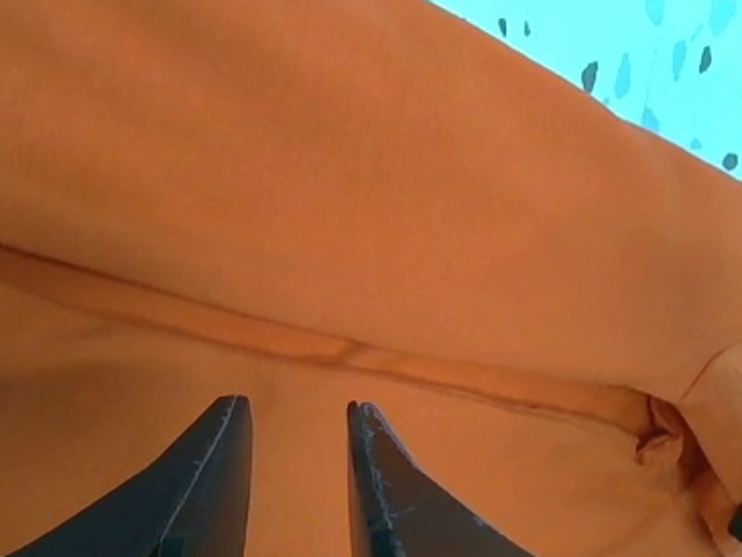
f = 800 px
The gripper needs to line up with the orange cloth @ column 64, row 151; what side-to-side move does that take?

Left 50mm

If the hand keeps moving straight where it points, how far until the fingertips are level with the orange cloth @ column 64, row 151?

53mm

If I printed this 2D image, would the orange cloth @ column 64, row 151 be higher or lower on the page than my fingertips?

Higher

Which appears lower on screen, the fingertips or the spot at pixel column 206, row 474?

The spot at pixel column 206, row 474

